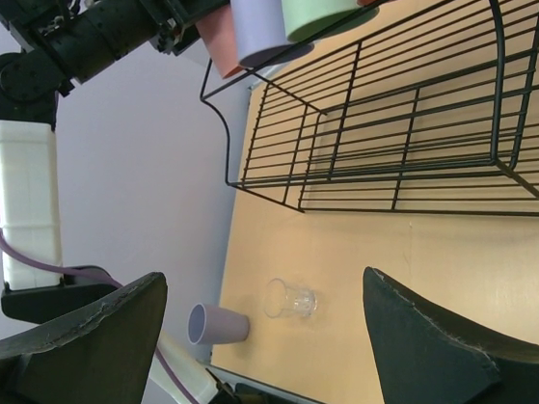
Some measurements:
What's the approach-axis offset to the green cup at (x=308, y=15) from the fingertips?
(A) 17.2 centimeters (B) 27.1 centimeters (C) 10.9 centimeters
B
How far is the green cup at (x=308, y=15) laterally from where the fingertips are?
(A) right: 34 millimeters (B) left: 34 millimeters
A
